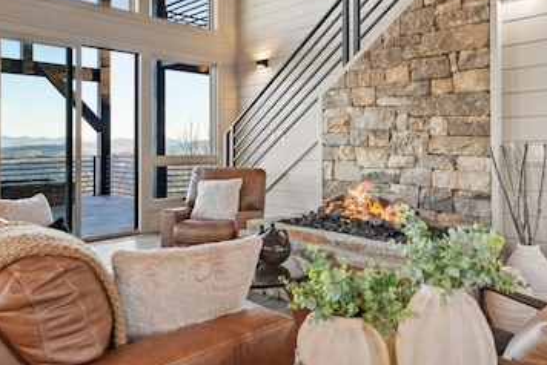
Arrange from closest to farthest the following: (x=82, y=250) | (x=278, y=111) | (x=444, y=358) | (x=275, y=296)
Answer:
1. (x=444, y=358)
2. (x=82, y=250)
3. (x=275, y=296)
4. (x=278, y=111)

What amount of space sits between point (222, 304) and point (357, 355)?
545 mm

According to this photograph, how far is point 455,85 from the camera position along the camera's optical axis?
3.75 meters

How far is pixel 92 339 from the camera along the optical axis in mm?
1339

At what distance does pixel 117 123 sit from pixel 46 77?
1.10 m

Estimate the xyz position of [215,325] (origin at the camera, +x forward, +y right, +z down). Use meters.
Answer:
(1.59, -0.19, 0.45)

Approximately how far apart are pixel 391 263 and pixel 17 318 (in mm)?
2715

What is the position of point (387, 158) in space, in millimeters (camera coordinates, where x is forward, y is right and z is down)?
(4223, 969, -219)

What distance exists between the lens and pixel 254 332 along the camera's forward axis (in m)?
1.59

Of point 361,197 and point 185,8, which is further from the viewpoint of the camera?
point 185,8

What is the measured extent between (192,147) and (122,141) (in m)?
1.05

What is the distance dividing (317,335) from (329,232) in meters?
2.56

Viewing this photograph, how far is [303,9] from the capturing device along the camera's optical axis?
6178 mm

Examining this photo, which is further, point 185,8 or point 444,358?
point 185,8

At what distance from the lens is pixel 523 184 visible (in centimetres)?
356

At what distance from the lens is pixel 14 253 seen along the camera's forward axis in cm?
127

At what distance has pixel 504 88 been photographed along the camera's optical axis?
3573 mm

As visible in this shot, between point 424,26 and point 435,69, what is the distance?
371 millimetres

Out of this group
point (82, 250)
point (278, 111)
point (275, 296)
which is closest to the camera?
point (82, 250)

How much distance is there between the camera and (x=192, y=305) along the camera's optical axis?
5.24 ft

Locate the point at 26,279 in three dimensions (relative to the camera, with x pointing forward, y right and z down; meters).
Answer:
(1.24, -0.64, 0.25)

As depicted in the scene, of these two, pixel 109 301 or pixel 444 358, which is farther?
pixel 109 301

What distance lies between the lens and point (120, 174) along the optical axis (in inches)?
248
